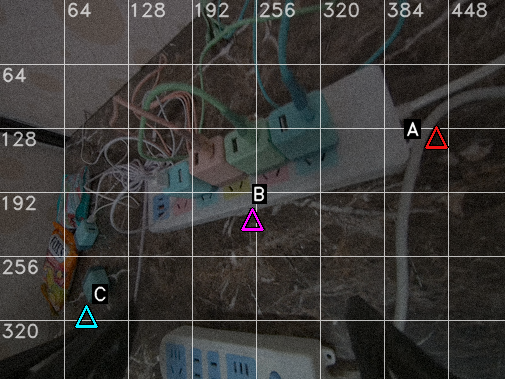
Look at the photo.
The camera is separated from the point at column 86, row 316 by 40.5 centimeters.
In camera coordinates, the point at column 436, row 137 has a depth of 16.6 centimeters.
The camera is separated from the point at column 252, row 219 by 23.9 centimeters.
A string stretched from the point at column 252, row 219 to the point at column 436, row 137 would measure 17.0 centimeters.
